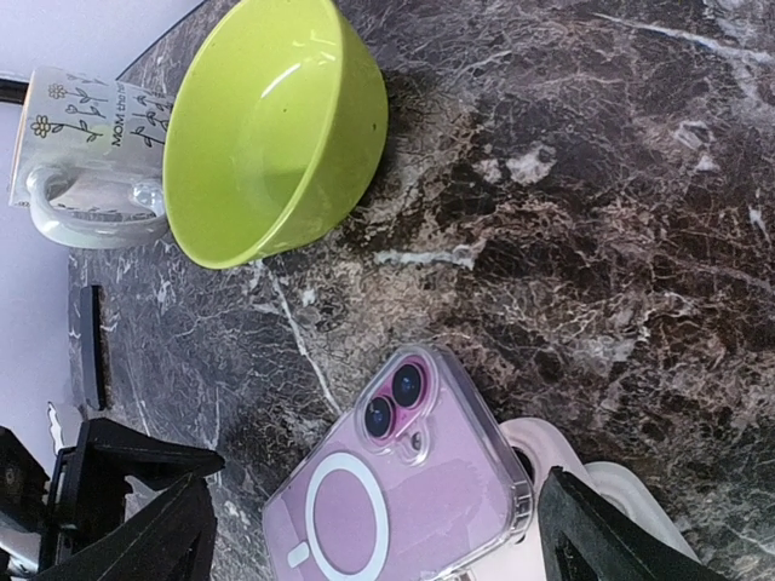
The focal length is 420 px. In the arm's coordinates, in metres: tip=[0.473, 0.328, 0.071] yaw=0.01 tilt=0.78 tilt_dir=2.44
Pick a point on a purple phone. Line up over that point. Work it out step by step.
Purple phone: at (413, 487)
Where the gripper would land: (433, 467)
Gap right in the image ≈ -0.007 m
Gap up in the image ≈ -0.009 m
Image right, in the arm's axes = (cos(yaw), sin(yaw)) = (cos(0.01), sin(0.01)) = (1.000, 0.010)
Image up, in the arm's axes = (-sin(yaw), cos(yaw)) = (-0.010, 1.000)
Move = gap right × image right + gap up × image up = -0.007 × (1.000, 0.010) + (-0.009) × (-0.010, 1.000) = (-0.007, -0.009) m
Target = tip + move = (0.473, 0.328) + (-0.007, -0.009) = (0.466, 0.319) m
Length of the move = √((-0.007)² + (-0.009)²) = 0.011 m
Lined up to begin with (within 0.02 m)? 0.011 < 0.02, so yes
